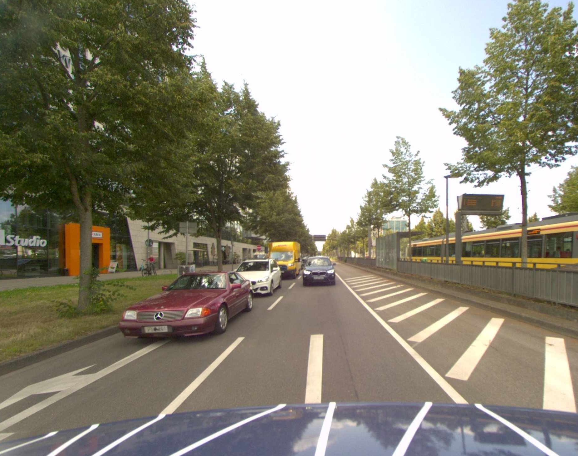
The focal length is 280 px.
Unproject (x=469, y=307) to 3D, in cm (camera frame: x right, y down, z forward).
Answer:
(530, 230, 739)

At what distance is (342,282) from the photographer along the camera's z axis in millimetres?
17408

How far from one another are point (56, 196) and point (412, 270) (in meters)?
14.9

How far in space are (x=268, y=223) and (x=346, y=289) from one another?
2537 cm

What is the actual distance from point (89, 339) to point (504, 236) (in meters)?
20.4

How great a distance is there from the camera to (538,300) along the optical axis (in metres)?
5.70

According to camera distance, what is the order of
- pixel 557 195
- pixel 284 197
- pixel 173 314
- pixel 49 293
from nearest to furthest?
pixel 173 314
pixel 49 293
pixel 557 195
pixel 284 197

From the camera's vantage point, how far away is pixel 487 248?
17938 millimetres

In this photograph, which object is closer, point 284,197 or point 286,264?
point 286,264

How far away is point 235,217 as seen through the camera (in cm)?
1783

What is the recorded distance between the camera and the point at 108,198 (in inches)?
376

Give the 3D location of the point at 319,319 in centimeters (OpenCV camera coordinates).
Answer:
(86, 245, 732)

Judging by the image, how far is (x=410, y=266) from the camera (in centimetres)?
1518

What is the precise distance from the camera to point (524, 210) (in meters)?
6.87

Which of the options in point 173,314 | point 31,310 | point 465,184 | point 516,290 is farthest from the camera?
point 31,310

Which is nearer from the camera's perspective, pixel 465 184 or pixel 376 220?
pixel 465 184

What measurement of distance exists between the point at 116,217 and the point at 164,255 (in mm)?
31640

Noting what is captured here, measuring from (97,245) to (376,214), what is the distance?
24.4 metres

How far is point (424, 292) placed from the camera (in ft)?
36.4

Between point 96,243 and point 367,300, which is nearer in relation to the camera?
point 367,300

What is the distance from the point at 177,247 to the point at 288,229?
50.9ft

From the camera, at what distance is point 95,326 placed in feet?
24.0

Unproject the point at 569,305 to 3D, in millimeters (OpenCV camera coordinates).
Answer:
(5735, 1536, 4832)
